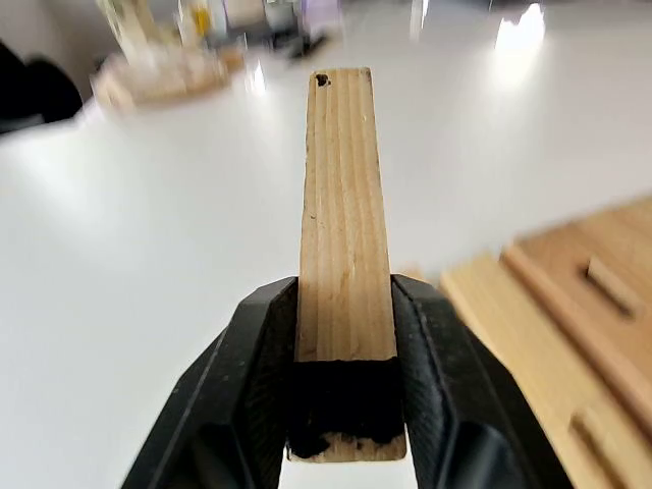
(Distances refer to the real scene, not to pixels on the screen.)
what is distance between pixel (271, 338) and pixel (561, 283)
7.1 inches
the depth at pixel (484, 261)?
7.8 inches
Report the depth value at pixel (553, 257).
7.5 inches
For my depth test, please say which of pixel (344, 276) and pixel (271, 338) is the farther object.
pixel (344, 276)
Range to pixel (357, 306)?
3.5 inches
